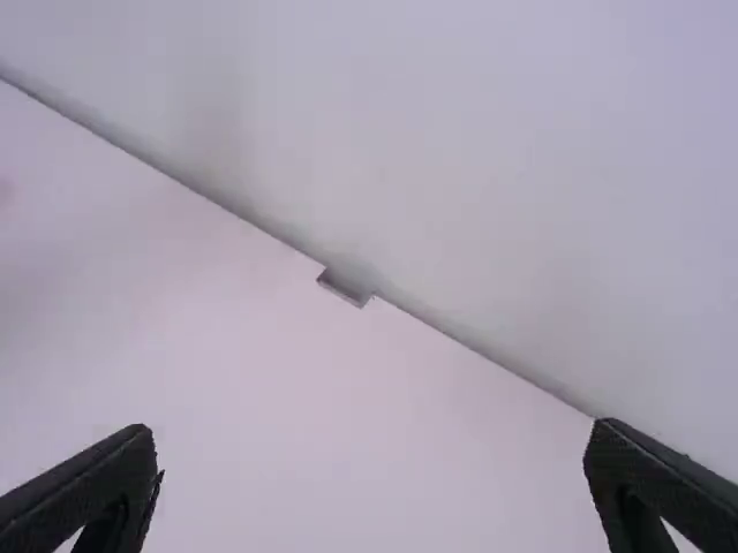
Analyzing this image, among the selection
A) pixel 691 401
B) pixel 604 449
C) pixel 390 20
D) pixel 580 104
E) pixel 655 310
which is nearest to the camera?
pixel 604 449

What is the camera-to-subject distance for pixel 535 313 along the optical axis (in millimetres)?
487

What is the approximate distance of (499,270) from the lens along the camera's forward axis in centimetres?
47.7

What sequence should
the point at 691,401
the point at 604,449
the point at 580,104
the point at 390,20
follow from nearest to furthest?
1. the point at 604,449
2. the point at 580,104
3. the point at 390,20
4. the point at 691,401

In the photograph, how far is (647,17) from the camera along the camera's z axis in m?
0.309

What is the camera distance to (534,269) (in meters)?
0.457

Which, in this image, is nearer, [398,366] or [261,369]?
[261,369]

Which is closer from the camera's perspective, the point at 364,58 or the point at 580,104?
the point at 580,104

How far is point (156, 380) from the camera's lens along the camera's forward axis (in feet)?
1.318

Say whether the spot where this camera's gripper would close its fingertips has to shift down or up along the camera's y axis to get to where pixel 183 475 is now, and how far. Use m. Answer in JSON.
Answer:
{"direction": "down", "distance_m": 0.118}

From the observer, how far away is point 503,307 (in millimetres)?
500

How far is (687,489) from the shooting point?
0.065 metres

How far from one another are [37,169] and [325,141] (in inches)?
14.18

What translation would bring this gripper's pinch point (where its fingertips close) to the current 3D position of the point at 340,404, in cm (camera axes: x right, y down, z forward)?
(-2.9, 8.3, 33.8)

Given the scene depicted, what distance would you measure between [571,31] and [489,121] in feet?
0.296

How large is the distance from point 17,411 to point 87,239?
20.5 cm

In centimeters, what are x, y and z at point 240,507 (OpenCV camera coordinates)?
(-10.1, 17.6, 34.9)

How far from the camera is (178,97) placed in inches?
21.66

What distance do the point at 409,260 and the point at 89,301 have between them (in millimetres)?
335

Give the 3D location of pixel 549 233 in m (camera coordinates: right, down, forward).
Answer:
(0.170, -0.046, 0.429)

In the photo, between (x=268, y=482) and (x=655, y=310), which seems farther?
(x=655, y=310)

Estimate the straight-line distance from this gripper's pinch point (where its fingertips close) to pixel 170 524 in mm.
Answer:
313

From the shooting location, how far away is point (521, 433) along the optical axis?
462 millimetres

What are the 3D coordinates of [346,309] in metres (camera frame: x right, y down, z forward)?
(-0.027, 0.032, 0.520)

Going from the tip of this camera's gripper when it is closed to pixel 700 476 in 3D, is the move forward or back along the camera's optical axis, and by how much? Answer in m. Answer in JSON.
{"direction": "back", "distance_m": 0.028}

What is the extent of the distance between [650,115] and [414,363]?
30.9cm

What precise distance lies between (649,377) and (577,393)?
3.17 inches
